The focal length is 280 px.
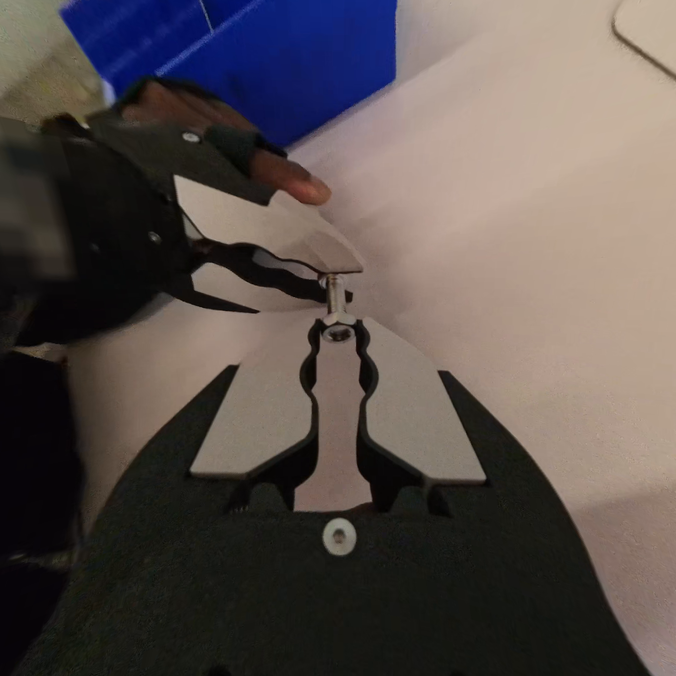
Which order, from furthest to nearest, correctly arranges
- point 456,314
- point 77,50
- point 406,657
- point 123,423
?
1. point 77,50
2. point 123,423
3. point 456,314
4. point 406,657

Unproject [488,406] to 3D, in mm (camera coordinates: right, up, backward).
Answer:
(94, -43, -177)

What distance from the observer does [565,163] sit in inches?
7.87

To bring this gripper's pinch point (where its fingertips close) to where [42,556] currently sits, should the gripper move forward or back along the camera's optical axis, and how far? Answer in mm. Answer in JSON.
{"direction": "forward", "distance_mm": 65}

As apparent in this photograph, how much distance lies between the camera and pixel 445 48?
0.255 meters

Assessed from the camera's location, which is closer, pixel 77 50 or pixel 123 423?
pixel 123 423

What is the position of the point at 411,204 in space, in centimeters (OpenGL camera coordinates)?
(5.9, 10.7, -22.8)

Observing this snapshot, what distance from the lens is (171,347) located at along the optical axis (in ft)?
0.862

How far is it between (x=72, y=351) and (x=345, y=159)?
34.2 cm

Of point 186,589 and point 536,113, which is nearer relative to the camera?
point 186,589

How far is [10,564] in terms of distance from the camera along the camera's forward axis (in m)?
0.189

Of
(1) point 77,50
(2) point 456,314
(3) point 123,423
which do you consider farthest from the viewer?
(1) point 77,50

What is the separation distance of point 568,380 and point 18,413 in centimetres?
40.9

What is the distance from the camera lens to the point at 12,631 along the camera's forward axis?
0.177 metres

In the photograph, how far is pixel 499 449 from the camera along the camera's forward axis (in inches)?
2.65

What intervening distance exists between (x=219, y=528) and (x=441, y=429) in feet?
0.173

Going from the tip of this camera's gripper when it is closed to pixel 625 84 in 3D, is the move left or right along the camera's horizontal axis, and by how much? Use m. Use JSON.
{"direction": "right", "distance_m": 0.204}

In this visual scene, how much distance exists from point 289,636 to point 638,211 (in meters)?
0.270

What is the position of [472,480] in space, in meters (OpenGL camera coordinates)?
(0.029, -0.031, -0.061)

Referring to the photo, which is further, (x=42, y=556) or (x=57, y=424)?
(x=57, y=424)

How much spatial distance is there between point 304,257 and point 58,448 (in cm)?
29.4

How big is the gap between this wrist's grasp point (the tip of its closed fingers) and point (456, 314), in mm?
98

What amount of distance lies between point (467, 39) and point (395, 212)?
0.178 m

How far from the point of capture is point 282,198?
0.123 metres

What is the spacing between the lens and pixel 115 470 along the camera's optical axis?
24.7 centimetres

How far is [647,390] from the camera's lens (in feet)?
0.511

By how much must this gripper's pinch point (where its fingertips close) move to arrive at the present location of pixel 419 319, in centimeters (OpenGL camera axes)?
(5.9, 0.3, -6.0)
